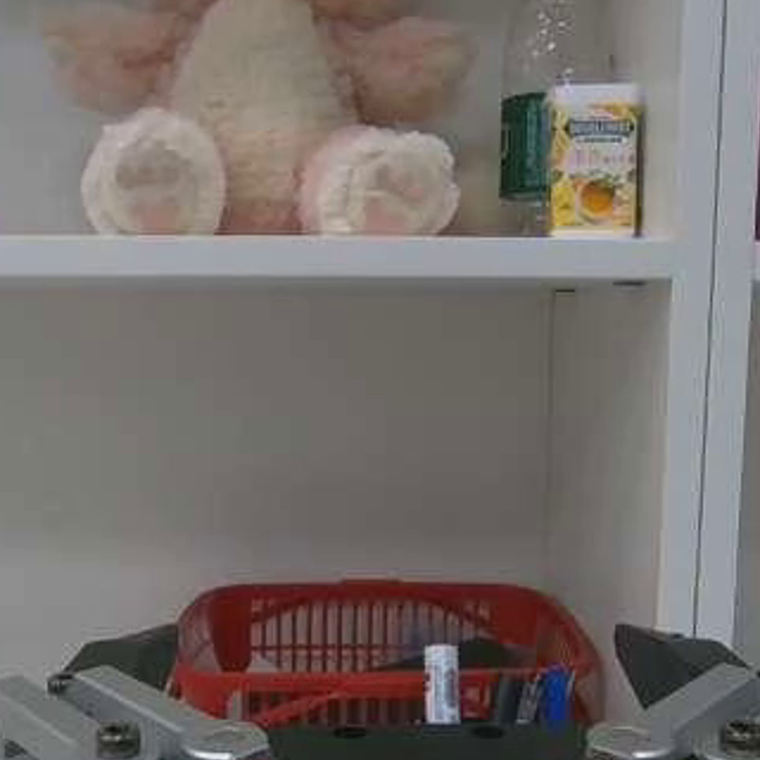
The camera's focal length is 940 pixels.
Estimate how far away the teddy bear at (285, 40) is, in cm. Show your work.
Physical span ≈ 24.6 cm
Opposite edges: (48, 40), (469, 40)
Span in the image = 469 − 48 = 421 px
Distance from the camera = focal length × physical span ÷ span in the image = 940 × 24.6 ÷ 421 = 54.9 cm
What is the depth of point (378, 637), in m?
0.684
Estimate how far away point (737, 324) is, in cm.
43.8
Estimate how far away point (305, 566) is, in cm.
69.5
